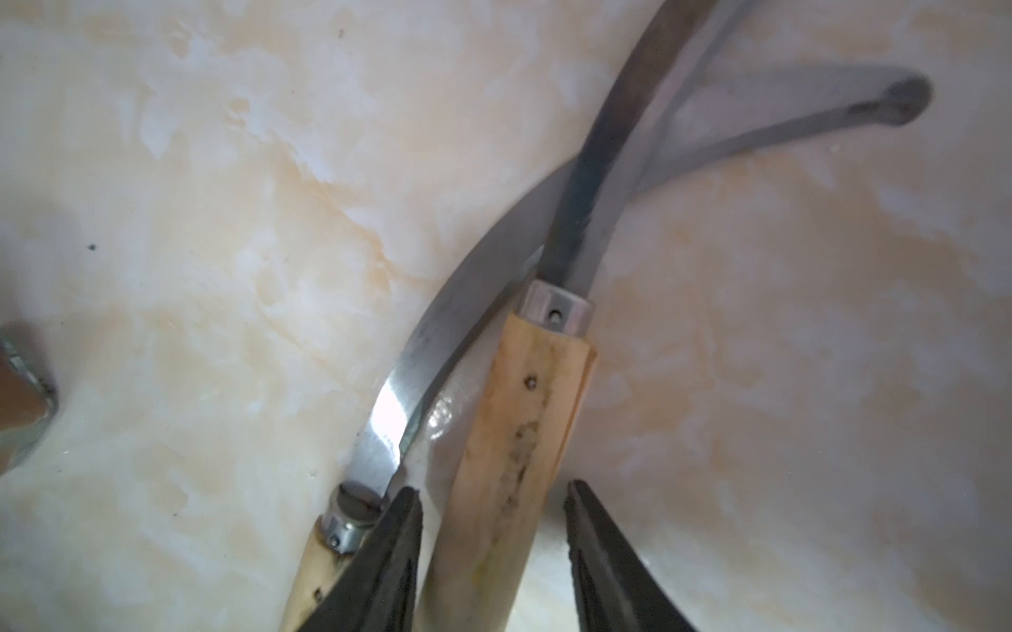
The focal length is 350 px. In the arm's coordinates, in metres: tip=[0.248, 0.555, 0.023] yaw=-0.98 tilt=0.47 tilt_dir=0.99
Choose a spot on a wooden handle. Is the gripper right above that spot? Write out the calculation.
Wooden handle: at (543, 365)
Spot straight below the gripper: (497, 509)
Error right in the picture ≈ 0.012 m
Error up in the picture ≈ 0.040 m
Picture right, in the arm's axes = (cos(yaw), sin(yaw)) = (cos(-0.98), sin(-0.98)) = (0.557, -0.830)
Picture up, in the arm's axes = (-sin(yaw), cos(yaw)) = (0.830, 0.557)
Move = error right × picture right + error up × picture up = 0.012 × (0.557, -0.830) + 0.040 × (0.830, 0.557) = (0.040, 0.012) m
Target = tip + move = (0.248, 0.555) + (0.040, 0.012) = (0.288, 0.567) m
Length of the move = √(0.040² + 0.012²) = 0.042 m
Lined up (within 0.02 m)? 0.042 ≥ 0.02, so no
